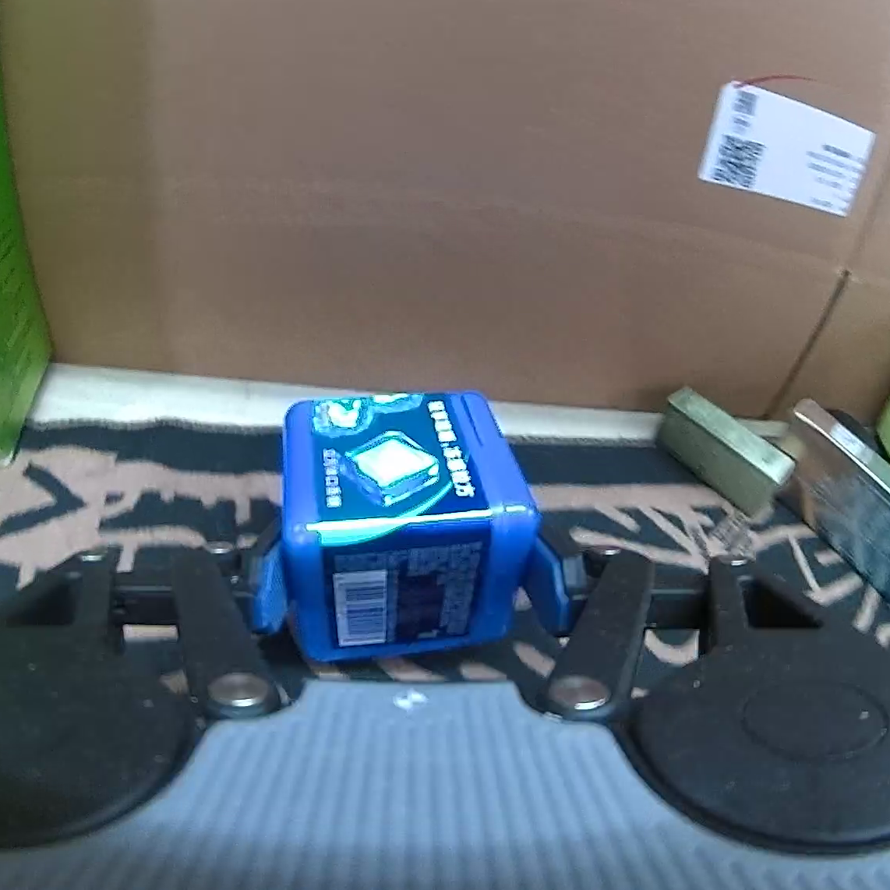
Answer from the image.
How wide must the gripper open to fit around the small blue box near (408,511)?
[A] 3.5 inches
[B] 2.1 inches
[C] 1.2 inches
B
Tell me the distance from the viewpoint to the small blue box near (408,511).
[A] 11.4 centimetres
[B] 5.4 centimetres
A
